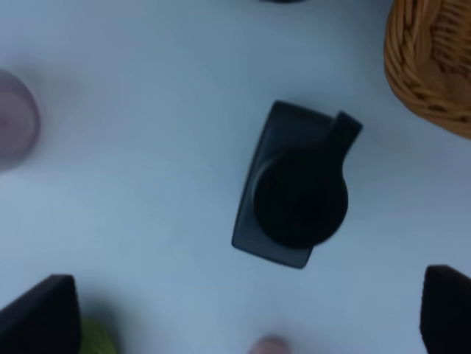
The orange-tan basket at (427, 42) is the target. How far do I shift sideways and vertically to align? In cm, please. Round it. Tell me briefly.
10 cm to the right and 5 cm up.
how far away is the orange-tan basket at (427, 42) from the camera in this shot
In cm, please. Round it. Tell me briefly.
About 24 cm.
